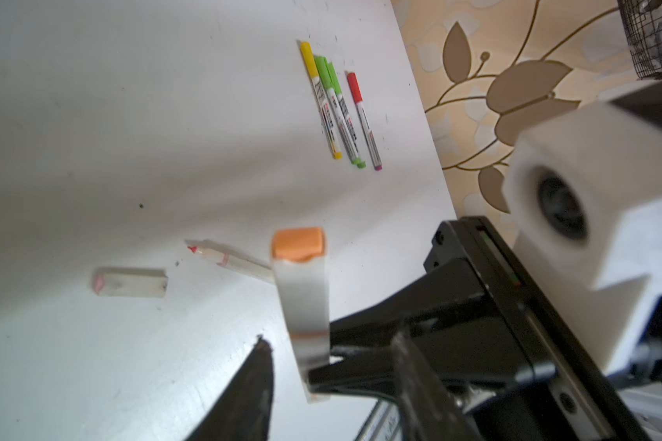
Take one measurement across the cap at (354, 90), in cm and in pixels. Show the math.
True span ≈ 4.1 cm
Opposite edges: (350, 73), (358, 101)
Span in the image = √((358 - 350)² + (101 - 73)²) = 29 px
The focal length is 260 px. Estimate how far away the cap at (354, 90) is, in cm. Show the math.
Distance = focal length · true span / span in the image = 260 · 4.1 / 29 = 36.8 cm
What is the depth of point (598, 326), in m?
0.086
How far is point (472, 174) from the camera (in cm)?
61.9
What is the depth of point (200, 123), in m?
0.229
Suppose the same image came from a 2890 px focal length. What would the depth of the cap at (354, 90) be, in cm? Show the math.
Distance = focal length · true span / span in the image = 2890 · 4.1 / 29 = 408.6 cm
